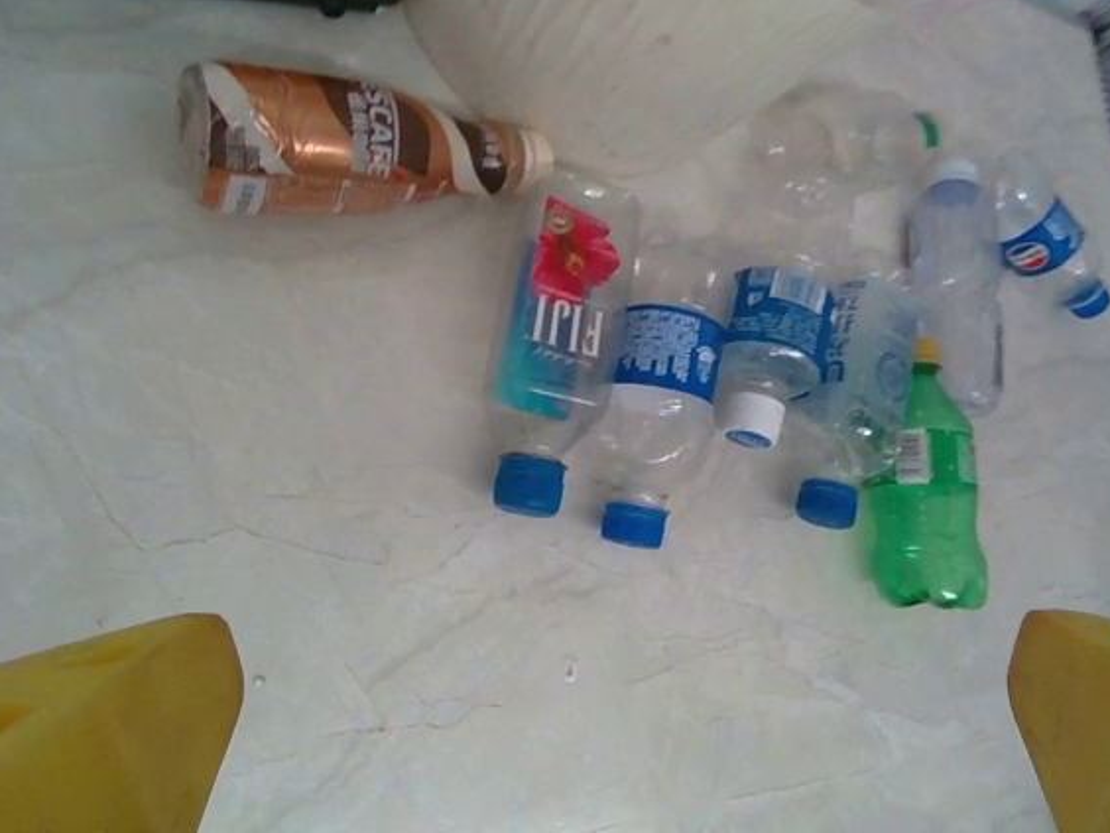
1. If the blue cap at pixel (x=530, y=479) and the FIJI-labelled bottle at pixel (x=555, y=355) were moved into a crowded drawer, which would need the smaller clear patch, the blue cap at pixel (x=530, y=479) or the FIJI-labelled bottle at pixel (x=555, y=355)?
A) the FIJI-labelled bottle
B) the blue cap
B) the blue cap
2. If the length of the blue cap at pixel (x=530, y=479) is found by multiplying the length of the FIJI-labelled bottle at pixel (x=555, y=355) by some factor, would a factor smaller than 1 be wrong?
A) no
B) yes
A) no
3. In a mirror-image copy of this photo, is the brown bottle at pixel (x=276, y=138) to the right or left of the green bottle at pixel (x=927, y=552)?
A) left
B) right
B) right
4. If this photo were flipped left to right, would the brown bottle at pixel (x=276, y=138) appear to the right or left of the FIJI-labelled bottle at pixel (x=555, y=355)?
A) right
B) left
A) right
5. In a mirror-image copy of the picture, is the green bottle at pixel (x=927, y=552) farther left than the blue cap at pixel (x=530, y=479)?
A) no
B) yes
B) yes
